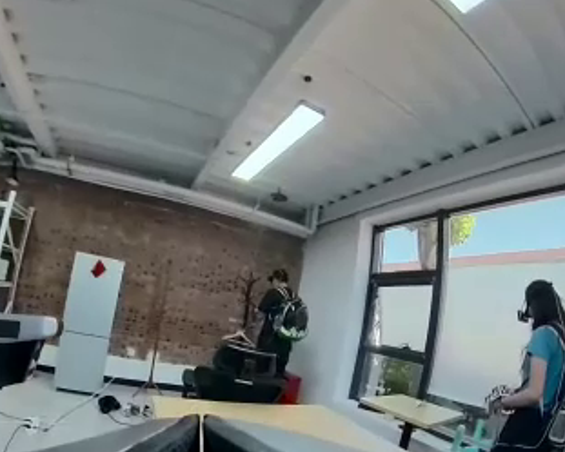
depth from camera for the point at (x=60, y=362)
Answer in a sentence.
The point at (x=60, y=362) lies at roughly 194 cm from the camera.
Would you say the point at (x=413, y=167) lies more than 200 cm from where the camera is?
yes
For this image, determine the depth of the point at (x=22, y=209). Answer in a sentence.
The point at (x=22, y=209) appears at a camera distance of 236 cm.
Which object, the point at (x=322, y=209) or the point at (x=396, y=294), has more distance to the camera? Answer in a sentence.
From the camera's viewpoint, the farther of the point at (x=322, y=209) and the point at (x=396, y=294) is the point at (x=322, y=209).
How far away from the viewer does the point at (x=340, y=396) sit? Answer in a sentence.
From the viewpoint of this photo, the point at (x=340, y=396) is 302 cm away.
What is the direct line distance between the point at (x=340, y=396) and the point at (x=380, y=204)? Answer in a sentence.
In the real scene, the point at (x=340, y=396) and the point at (x=380, y=204) are separated by 234 cm, point to point.
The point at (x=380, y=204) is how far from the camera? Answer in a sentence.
The range from the camera to the point at (x=380, y=204) is 338 cm.
